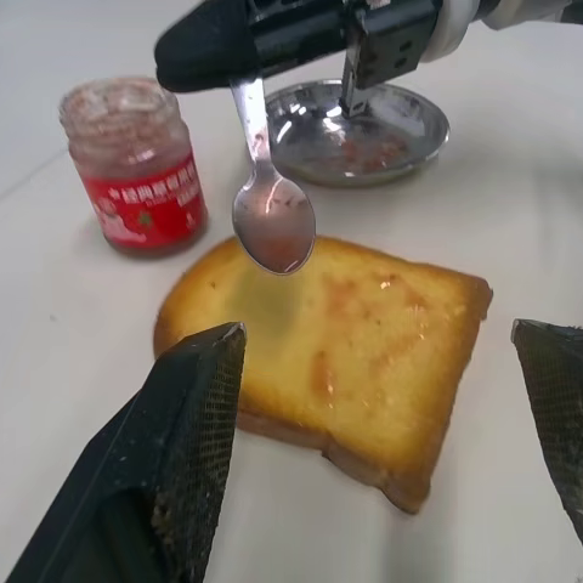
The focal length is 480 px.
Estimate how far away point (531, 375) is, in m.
0.096
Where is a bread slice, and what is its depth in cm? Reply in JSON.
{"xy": [361, 339], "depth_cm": 19.9}
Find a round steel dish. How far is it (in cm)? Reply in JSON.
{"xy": [326, 148], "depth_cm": 33.6}
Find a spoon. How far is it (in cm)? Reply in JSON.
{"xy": [275, 231], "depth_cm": 17.4}
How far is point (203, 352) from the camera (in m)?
0.081
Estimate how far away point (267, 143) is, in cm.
17.2
